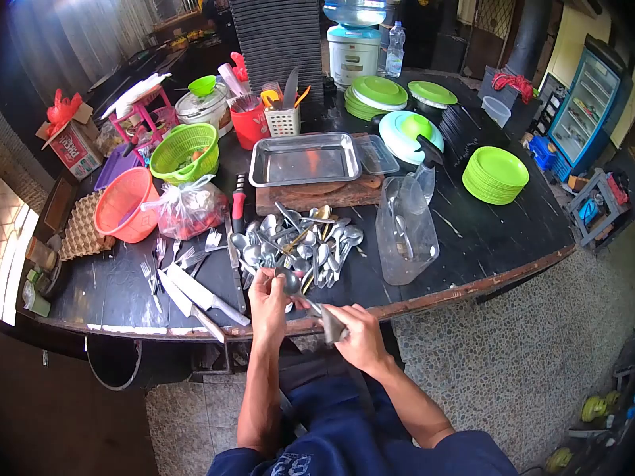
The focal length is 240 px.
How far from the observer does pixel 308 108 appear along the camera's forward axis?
2.673 feet

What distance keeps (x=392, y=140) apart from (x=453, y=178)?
0.798ft

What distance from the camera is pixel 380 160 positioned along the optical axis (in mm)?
711

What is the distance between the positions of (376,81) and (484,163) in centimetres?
52.7

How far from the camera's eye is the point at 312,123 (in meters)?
0.87

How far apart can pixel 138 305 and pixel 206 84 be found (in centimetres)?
79.9

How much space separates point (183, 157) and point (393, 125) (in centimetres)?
74.3

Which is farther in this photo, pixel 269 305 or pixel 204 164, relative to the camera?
pixel 204 164

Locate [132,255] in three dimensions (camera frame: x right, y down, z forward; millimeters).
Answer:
(-602, 59, 626)

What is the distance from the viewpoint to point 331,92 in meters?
0.94

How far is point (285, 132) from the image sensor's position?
2.518ft

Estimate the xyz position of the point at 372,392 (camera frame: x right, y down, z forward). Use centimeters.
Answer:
(12.2, 33.2, 43.9)

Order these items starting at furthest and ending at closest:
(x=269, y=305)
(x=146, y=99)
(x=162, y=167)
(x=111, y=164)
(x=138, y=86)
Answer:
(x=111, y=164), (x=162, y=167), (x=146, y=99), (x=138, y=86), (x=269, y=305)

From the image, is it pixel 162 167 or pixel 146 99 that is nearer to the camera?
pixel 146 99

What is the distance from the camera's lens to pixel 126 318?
520 millimetres

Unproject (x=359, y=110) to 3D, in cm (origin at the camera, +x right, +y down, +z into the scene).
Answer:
(16.6, -49.3, 84.6)

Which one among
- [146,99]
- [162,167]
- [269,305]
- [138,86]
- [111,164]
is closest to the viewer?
[269,305]

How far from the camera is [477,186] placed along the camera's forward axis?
622mm

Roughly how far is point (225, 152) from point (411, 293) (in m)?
0.80

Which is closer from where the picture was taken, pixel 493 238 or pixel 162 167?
pixel 493 238

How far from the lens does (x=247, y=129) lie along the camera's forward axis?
2.379ft

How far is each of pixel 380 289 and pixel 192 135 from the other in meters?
0.81

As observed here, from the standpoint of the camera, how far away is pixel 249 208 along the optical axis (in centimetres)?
67.4
